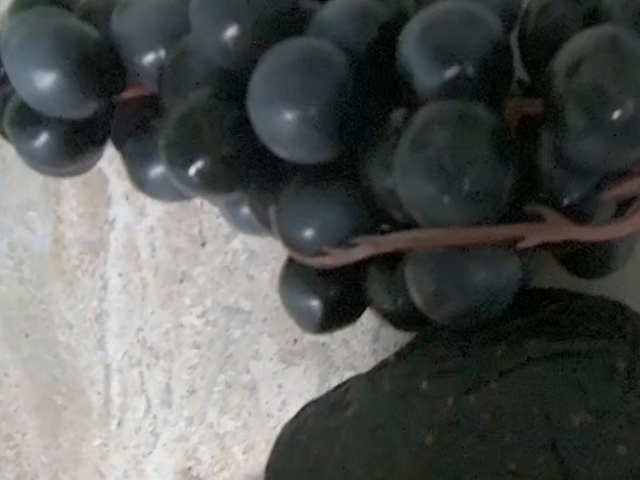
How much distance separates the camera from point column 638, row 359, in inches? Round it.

Estimated at 4 in.

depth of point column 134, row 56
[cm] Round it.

It's about 15 cm away.

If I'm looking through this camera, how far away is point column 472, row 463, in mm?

I'd say 97 mm.

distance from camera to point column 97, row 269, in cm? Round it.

Roughly 20 cm from the viewpoint.

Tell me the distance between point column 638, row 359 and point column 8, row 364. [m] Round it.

Approximately 0.18 m.

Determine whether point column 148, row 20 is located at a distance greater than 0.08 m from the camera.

Yes

